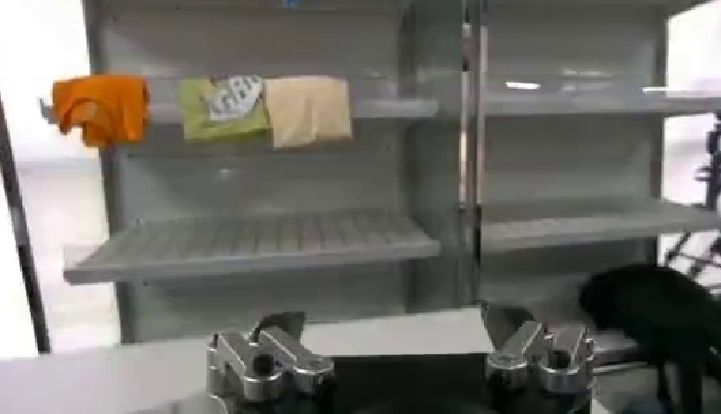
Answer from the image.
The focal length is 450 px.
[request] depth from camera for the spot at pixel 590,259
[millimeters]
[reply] 1673 millimeters.
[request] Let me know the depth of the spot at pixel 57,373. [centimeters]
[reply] 51.6 centimeters.
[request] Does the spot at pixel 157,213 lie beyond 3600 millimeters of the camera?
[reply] No.
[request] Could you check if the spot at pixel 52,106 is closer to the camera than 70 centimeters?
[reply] No.
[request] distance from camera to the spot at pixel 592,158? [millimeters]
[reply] 1621 millimeters.
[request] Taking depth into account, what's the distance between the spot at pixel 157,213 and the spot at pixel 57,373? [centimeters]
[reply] 99.3 centimeters.
